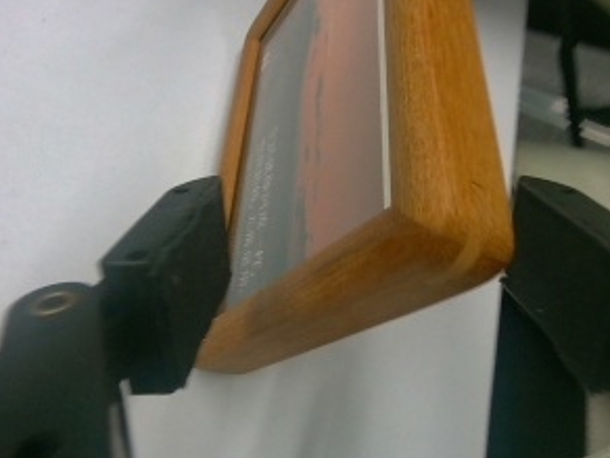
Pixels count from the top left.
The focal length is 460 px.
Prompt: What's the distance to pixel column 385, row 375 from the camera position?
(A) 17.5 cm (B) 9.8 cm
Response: A

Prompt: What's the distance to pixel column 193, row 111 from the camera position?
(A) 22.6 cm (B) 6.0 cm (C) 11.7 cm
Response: A

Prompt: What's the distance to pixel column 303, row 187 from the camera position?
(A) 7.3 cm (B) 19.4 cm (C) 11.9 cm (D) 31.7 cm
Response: C

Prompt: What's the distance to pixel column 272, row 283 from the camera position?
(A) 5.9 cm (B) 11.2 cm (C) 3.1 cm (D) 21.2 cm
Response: B

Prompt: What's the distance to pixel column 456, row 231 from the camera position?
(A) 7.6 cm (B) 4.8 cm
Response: A

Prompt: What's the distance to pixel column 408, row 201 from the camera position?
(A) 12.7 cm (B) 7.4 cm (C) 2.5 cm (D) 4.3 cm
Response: B

